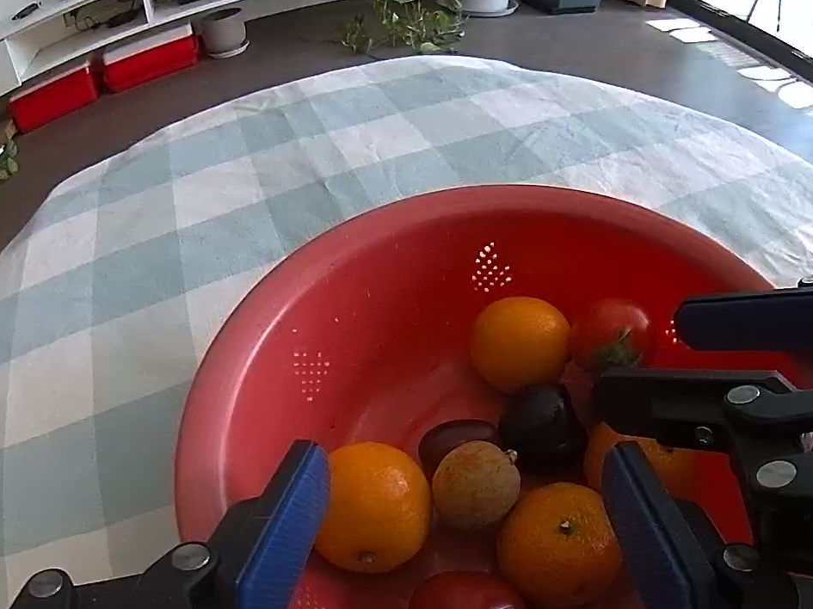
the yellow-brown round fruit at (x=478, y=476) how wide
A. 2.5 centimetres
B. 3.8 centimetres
A.
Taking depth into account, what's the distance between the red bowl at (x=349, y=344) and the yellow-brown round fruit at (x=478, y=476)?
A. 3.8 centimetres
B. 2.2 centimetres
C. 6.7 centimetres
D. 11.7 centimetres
C.
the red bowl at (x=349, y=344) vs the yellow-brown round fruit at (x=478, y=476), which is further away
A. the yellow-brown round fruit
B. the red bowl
B.
